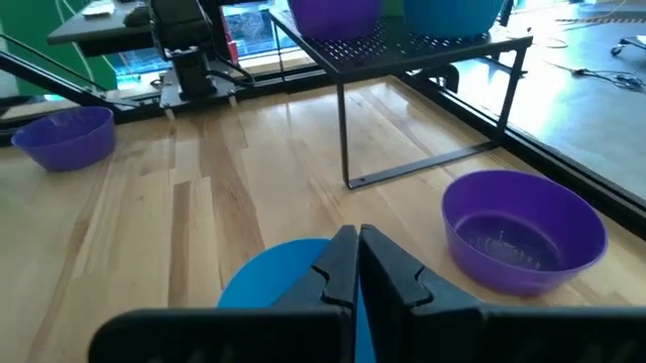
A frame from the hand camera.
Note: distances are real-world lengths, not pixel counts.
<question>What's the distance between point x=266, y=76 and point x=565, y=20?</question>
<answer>4402mm</answer>
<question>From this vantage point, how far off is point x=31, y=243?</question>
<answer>338mm</answer>
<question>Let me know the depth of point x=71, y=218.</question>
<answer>366mm</answer>
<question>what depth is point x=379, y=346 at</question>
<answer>79mm</answer>
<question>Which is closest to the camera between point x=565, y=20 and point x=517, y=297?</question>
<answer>Point x=517, y=297</answer>
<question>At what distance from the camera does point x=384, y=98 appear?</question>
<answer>560mm</answer>
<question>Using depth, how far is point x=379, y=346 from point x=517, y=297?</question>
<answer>226mm</answer>
